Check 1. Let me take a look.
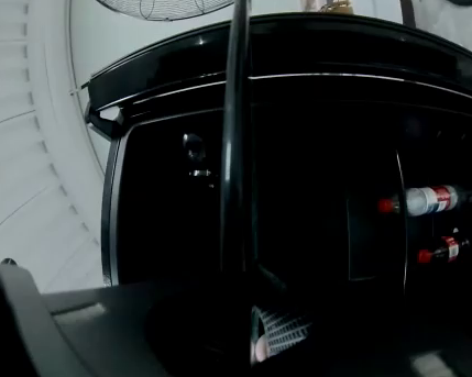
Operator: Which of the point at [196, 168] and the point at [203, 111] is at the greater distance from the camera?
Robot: point at [196, 168]
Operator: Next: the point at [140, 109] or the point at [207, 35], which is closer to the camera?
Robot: point at [207, 35]
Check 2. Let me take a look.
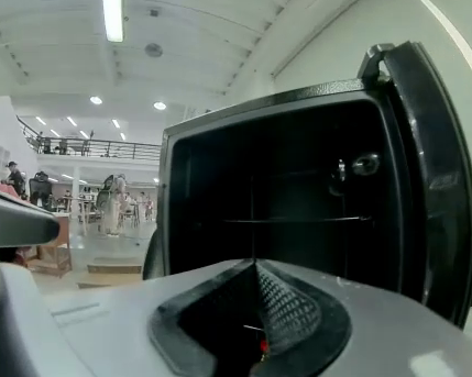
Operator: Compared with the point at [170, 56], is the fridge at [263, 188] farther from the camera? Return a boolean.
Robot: False
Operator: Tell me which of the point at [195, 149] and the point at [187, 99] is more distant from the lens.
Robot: point at [187, 99]
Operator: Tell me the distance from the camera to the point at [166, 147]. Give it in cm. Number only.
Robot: 28.5
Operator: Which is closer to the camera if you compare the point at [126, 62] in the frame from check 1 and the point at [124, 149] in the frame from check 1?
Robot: point at [126, 62] in the frame from check 1
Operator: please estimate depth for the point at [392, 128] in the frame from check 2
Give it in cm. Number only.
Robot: 12.5
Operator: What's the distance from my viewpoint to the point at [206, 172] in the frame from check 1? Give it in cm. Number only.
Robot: 20.8
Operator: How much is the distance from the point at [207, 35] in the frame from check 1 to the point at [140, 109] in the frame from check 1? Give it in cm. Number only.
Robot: 11.7
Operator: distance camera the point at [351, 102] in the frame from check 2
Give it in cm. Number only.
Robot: 15.0
